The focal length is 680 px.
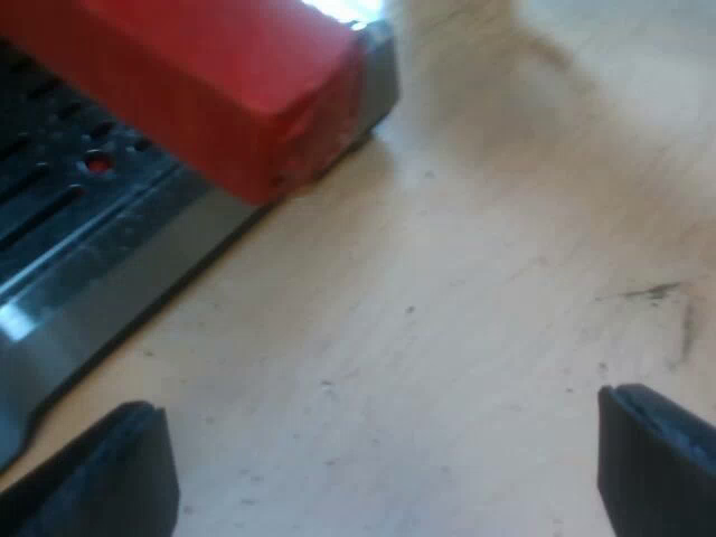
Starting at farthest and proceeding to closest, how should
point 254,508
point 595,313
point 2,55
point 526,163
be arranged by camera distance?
point 526,163, point 595,313, point 2,55, point 254,508

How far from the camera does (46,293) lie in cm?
21.5

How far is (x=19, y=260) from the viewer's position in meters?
0.22

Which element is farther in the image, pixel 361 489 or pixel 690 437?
pixel 361 489

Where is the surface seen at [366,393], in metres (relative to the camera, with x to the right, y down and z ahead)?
(0.000, 0.042, 0.267)

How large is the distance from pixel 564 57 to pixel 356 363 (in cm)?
26.1

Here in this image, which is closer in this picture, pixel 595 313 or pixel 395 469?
pixel 395 469

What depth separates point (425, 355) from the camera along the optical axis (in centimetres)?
28.1

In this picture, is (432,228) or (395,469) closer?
(395,469)

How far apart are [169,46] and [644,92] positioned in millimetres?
401

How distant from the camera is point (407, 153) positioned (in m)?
0.35

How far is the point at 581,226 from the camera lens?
33.9 centimetres

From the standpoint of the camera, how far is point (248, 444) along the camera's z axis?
24.8 centimetres

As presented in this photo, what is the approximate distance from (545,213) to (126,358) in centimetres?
20.8

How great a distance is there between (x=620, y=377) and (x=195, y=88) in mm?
257

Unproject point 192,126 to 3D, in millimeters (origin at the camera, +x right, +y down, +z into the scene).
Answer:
(-19, -18, 76)

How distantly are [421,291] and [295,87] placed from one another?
231 mm

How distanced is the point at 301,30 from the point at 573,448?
228 mm

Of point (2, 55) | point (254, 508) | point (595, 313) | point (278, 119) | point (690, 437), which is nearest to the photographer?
point (278, 119)

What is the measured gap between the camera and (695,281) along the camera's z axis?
0.33 m

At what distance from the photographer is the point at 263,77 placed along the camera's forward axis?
7.2 centimetres

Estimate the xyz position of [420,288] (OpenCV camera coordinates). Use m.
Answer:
(0.024, 0.001, 0.301)

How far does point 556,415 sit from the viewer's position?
273 millimetres
